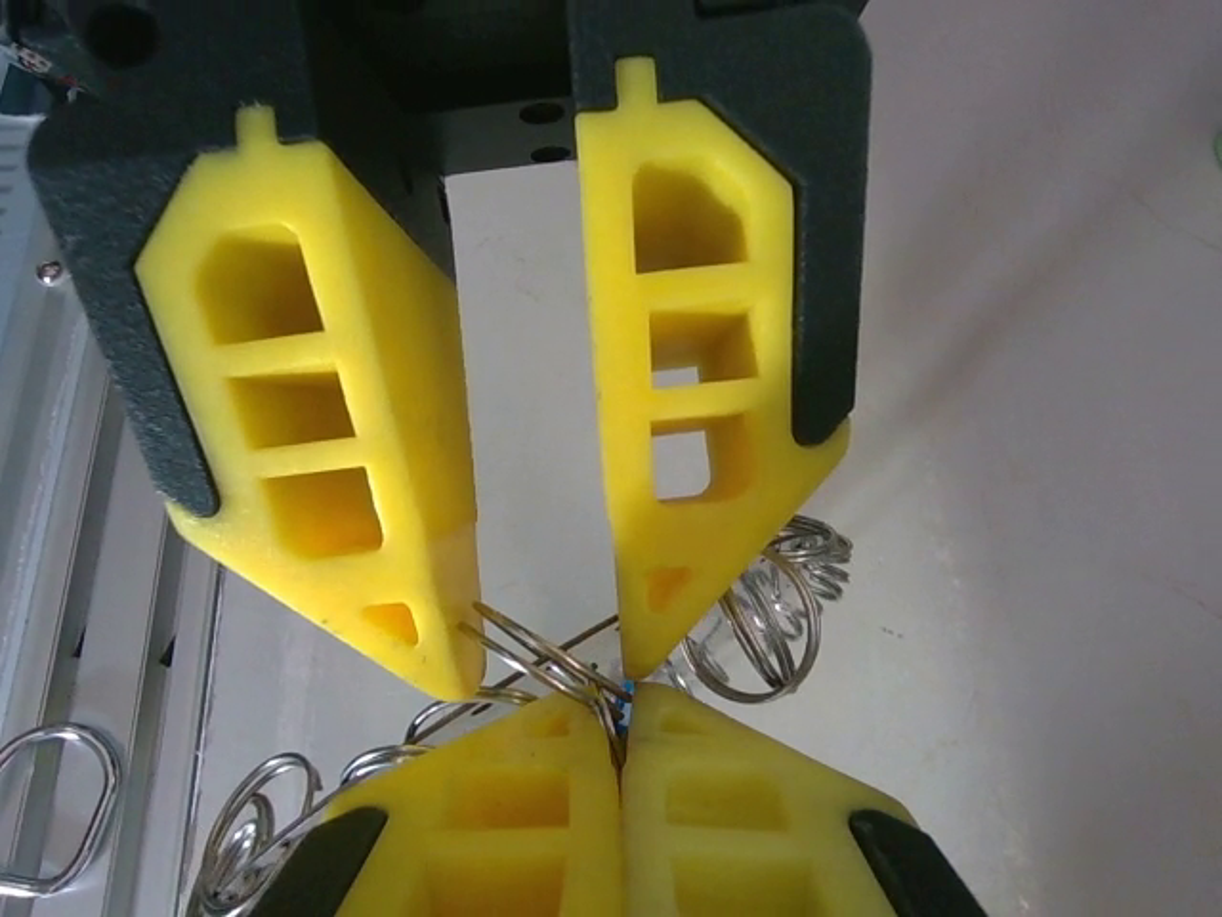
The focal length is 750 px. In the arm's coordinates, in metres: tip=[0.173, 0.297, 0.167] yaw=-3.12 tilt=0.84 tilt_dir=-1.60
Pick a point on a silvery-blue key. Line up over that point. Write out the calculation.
Silvery-blue key: at (625, 703)
Where the gripper would land: (586, 741)
Error right in the picture ≈ 0.000 m
Error up in the picture ≈ 0.002 m
Picture right, in the arm's axes = (cos(yaw), sin(yaw)) = (cos(-3.12), sin(-3.12)) = (-1.000, -0.022)
Picture up, in the arm's axes = (-sin(yaw), cos(yaw)) = (0.022, -1.000)
Move = error right · picture right + error up · picture up = 0.000 · (-1.000, -0.022) + 0.002 · (0.022, -1.000) = (0.000, -0.002) m
Goal = tip + move = (0.173, 0.297) + (0.000, -0.002) = (0.173, 0.295) m
Distance to move = √(0.000² + (-0.002)²) = 0.002 m
Lined up to begin with (within 0.02 m)? 0.002 < 0.02, so yes
